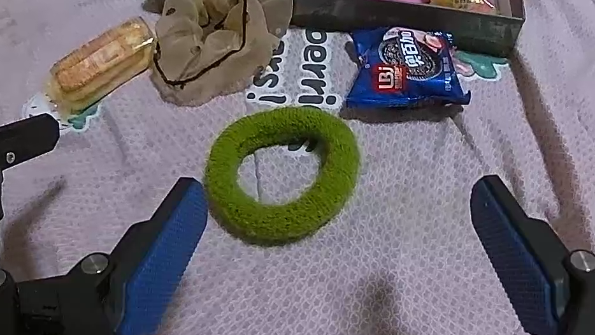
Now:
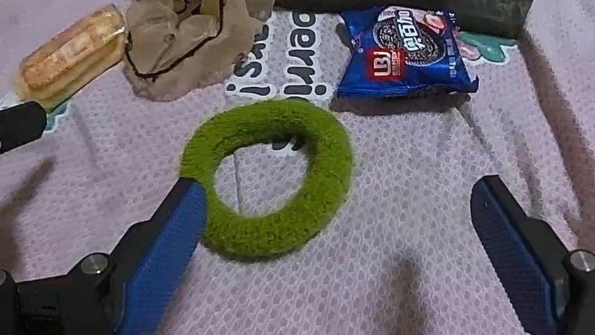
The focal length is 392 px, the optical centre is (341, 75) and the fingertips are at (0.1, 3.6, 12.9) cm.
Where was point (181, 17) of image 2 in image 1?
[205, 31]
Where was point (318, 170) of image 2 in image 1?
[330, 167]
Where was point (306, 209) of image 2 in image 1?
[320, 199]
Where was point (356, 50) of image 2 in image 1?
[363, 66]
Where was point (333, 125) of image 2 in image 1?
[343, 130]
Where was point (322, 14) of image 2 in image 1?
[333, 32]
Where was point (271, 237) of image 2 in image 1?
[289, 221]
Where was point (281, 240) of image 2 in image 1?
[298, 225]
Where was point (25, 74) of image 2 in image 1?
[57, 77]
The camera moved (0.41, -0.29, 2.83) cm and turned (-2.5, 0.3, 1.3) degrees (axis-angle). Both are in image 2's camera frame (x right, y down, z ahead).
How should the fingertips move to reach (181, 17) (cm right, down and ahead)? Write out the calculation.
Match in image 1: (205, 31)
Lens distortion: too large to triangulate
Depth by eye: about 21.9 cm
Right of the camera: about -9.6 cm
Down from the camera: about -3.4 cm
Offset = (right, down, depth) - fingertips = (-9.6, -3.4, 21.9) - (0.1, 3.6, 12.9) = (-9.7, -7.0, 9.0) cm
Between the fingers? no
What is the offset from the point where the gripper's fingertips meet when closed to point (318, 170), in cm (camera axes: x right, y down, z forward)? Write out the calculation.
Match in image 1: (330, 167)
Lens distortion: small
With the camera's turn undone = (330, 167) rotated by (2.5, -0.3, -1.3) degrees = (330, 149)
Parallax in y = 149 - 170 = -21 px
Pixels from centre = 149 - 75 = 74 px
Depth = (focal length * move down - pixels from centre * move ahead) / parallax = (392 * (-0.29) - 74 * 2.83) / (-21) = (-113.68 - 209.42) / (-21) = -323.1 / (-21) = 15.4 cm
Right of the camera = (x - centre x) * depth / focal length = (318 - 341) * 15.4 / 392 = -0.9 cm
Down from the camera = (y - centre y) * depth / focal length = (170 - 75) * 15.4 / 392 = 3.7 cm
Offset = (right, down, depth) - fingertips = (-0.9, 3.7, 15.4) - (0.1, 3.6, 12.9) = (-1.0, 0.1, 2.5) cm
Between the fingers? no
